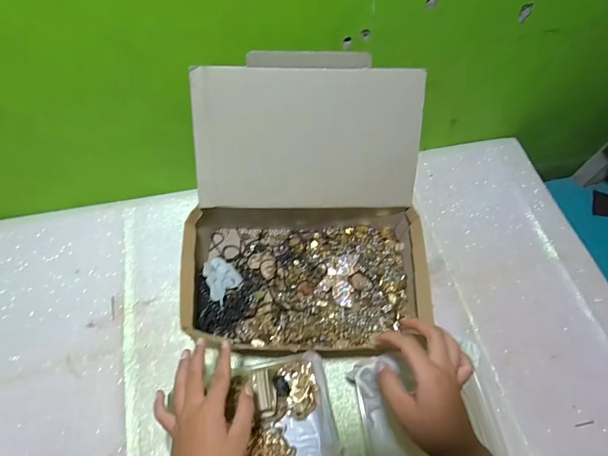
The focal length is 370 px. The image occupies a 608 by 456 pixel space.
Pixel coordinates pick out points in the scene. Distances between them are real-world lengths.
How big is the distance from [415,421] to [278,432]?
217mm

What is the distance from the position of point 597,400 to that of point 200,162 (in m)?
0.651

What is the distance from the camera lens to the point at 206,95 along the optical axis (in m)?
0.490

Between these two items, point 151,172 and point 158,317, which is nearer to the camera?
point 158,317

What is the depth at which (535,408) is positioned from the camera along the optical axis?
53.3 cm

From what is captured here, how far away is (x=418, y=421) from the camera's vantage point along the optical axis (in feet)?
1.162

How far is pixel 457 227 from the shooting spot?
2.170ft

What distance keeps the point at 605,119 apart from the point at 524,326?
1.658 feet

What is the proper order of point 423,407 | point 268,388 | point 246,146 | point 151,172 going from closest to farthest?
1. point 423,407
2. point 268,388
3. point 246,146
4. point 151,172

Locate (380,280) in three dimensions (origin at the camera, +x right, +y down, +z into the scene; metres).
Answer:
(0.119, 0.081, 0.582)

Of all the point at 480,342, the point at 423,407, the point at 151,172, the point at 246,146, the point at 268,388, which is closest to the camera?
the point at 423,407

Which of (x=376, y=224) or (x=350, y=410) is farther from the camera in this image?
(x=376, y=224)

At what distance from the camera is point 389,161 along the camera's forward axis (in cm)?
53.3

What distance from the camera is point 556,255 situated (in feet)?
2.054

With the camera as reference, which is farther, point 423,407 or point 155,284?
point 155,284

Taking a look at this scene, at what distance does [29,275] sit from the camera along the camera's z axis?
0.601 metres

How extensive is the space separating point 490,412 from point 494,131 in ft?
1.695

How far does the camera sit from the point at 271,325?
0.547 metres

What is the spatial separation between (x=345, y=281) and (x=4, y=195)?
608 millimetres

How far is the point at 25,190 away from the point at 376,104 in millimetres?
604

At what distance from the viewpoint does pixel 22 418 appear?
0.499m

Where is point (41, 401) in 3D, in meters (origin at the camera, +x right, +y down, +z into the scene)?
(-0.364, 0.241, 0.510)

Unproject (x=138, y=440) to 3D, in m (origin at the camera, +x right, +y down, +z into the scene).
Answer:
(-0.222, 0.285, 0.495)
